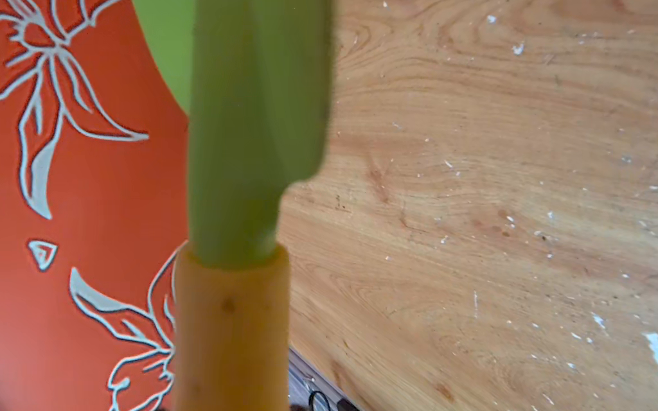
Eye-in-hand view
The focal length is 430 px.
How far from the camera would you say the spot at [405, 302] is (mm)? Roughly 372 millimetres.
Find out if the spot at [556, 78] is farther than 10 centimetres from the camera Yep.
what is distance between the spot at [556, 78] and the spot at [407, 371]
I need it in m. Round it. ~0.28 metres
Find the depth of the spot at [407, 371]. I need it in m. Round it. 0.41 metres, roughly.
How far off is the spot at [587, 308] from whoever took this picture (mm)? Around 252 millimetres.
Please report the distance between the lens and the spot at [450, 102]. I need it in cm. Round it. It's about 26 centimetres away.
